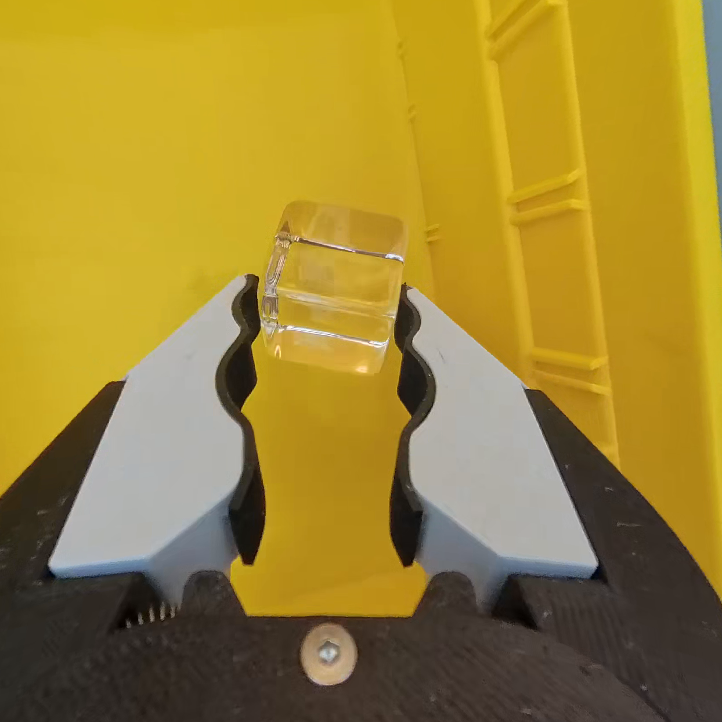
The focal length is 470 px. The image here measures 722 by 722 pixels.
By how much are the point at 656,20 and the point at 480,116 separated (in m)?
0.053

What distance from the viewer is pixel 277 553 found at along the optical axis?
185 millimetres

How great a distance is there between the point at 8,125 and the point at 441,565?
181mm

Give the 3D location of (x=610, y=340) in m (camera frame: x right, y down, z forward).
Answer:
(0.060, -0.005, 0.117)

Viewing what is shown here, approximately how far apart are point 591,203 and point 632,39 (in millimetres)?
33

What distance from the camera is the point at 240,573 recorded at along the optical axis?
0.183 meters

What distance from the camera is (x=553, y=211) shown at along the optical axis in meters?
0.121

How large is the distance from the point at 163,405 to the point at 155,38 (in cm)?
13.8

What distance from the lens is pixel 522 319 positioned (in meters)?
0.143

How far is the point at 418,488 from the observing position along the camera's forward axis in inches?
2.95

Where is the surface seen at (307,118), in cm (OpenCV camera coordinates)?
(-2.0, -8.9, 16.6)

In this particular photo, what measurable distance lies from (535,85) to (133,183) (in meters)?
0.129

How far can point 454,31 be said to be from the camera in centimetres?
13.9

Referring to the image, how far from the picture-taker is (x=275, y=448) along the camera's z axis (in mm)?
180

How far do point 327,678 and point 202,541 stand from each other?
0.025m

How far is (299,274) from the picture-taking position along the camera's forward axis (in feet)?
0.395

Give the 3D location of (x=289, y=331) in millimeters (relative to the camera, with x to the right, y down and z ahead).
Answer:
(-20, -8, 126)

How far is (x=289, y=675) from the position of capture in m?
0.050
